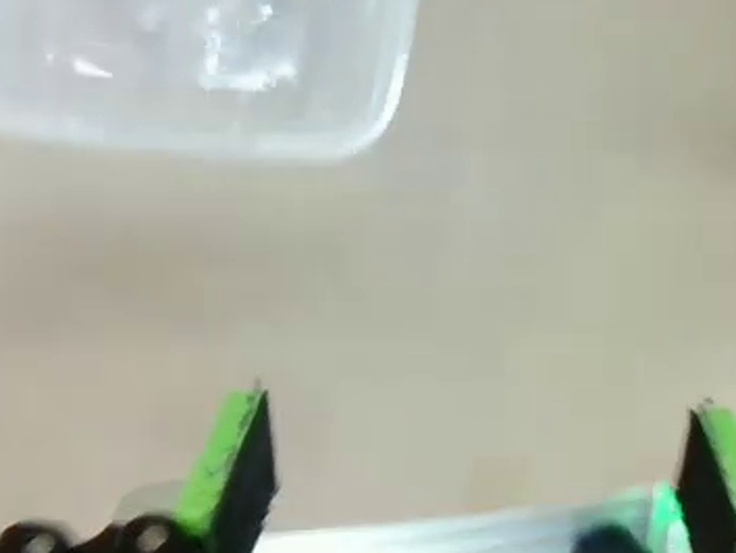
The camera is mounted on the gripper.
For the spot at pixel x=250, y=371 versus the spot at pixel x=722, y=389, the deeper object is the spot at pixel x=722, y=389.
Looking through the camera, the spot at pixel x=184, y=86 is about 41.4 centimeters away.
The estimated depth of the spot at pixel x=281, y=335 from the camera is 46.6 centimeters.
distance from the spot at pixel x=722, y=389 to the spot at pixel x=75, y=258 is roughly 50.8 centimeters
